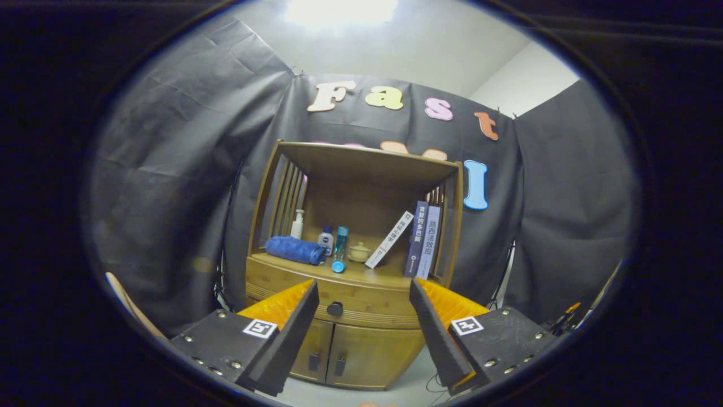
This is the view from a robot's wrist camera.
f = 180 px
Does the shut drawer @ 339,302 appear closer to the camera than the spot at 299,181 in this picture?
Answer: yes
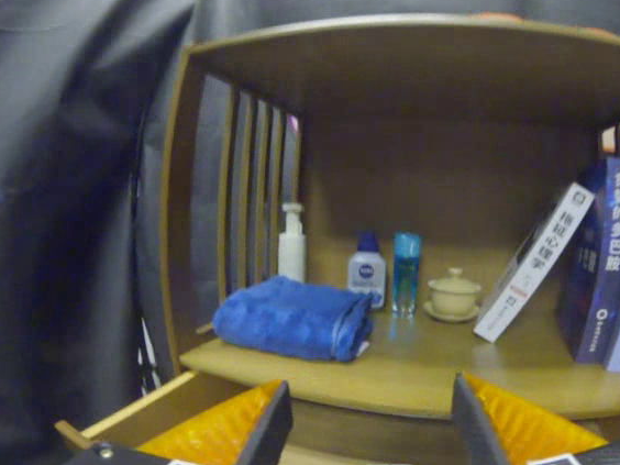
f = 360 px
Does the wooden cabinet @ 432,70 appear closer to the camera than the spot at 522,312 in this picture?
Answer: yes
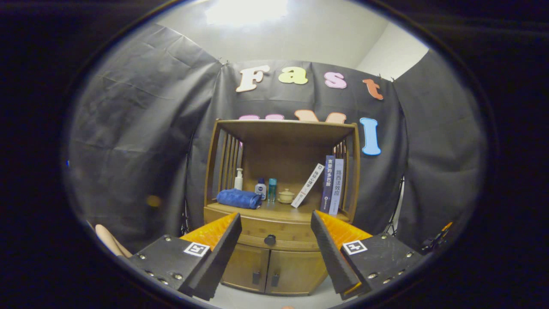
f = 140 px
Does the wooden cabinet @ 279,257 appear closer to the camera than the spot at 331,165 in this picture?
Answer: yes
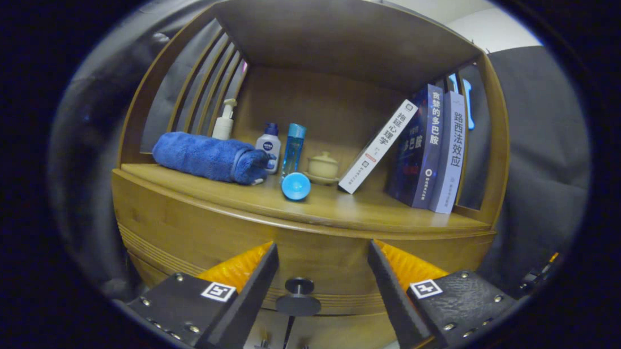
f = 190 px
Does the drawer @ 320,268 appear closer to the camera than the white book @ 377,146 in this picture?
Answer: yes
